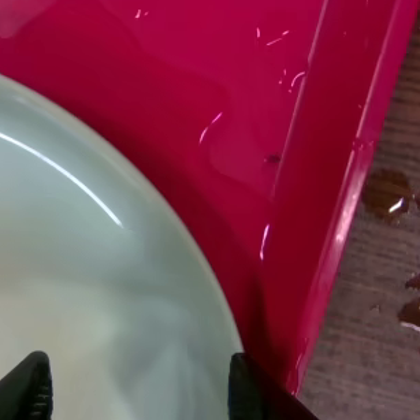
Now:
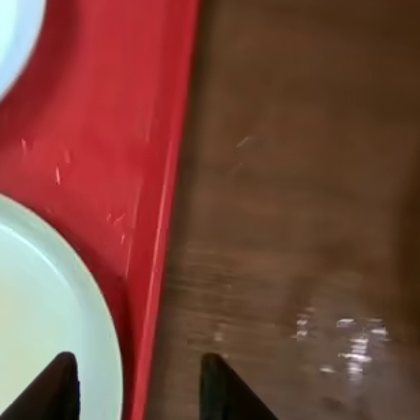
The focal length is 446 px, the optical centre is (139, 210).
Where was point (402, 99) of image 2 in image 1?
out of view
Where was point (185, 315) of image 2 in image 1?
[378, 236]
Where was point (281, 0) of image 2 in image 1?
out of view
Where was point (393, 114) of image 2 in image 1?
out of view
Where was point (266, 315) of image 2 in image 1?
out of view
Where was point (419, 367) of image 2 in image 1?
out of view
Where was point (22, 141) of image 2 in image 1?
out of view
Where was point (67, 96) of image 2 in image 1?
out of view
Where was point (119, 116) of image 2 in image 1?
out of view
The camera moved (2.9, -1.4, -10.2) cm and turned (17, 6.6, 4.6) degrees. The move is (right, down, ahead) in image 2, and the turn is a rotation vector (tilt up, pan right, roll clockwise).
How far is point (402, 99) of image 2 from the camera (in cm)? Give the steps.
Match in image 1: out of view, so can't triangulate
Estimated depth ≈ 25.2 cm
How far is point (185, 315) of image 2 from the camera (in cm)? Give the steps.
Match in image 1: (378, 236)
Lens distortion: small
With the camera's turn undone = (378, 236) rotated by (-17, -6.6, -4.6) degrees = (333, 352)
Shift in x = 333 - 185 = 148 px
Pixels from centre = 333 - 139 = 194 px
Depth = (focal length * move right - pixels from centre * move ahead) / shift = (446 * 2.9 - 194 * (-10.2)) / 148 = (1293.4 - (-1978.8)) / 148 = 3272.2 / 148 = 22.1 cm
